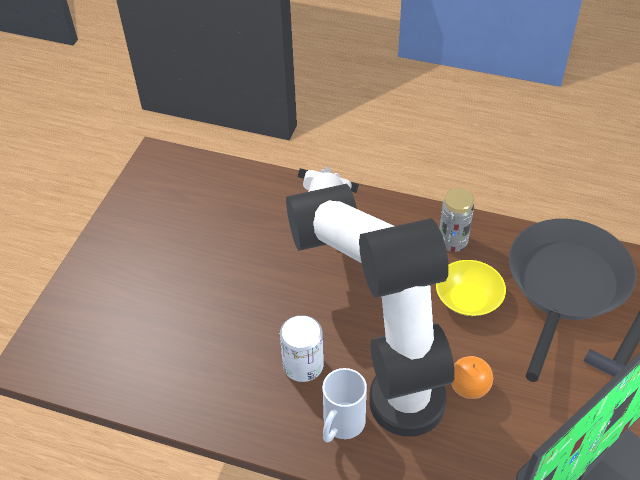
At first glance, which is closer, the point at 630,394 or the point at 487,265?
the point at 630,394

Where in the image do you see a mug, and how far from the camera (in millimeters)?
(344,393), 1495 millimeters

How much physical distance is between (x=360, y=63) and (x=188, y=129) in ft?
2.484

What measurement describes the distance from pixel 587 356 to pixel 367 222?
497 millimetres

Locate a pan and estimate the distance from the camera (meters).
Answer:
(569,275), 1.688 meters

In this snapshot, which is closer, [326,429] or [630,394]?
[630,394]

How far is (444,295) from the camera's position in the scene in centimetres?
165.1

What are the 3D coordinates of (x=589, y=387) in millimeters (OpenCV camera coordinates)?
(479, 262, 1531)

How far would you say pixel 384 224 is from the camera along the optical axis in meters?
1.359

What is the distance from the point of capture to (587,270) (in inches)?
66.72

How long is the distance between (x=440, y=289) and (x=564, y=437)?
0.635 m

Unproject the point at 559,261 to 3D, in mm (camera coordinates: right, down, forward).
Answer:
(475, 43, 1711)

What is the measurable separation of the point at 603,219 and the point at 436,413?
5.480ft

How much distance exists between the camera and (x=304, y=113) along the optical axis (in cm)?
328.5

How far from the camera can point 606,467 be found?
4.667ft

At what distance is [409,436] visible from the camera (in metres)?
1.472

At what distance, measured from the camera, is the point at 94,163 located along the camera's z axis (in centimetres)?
313.5

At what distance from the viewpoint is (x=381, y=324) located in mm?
1628

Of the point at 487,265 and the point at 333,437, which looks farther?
the point at 487,265
